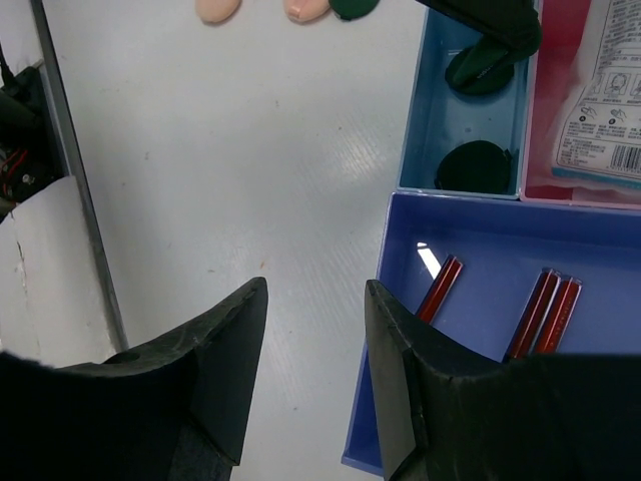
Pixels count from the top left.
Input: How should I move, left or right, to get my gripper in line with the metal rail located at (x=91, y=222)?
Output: Pretty sure it's left.
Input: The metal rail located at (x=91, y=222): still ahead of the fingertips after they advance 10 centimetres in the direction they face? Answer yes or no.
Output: yes
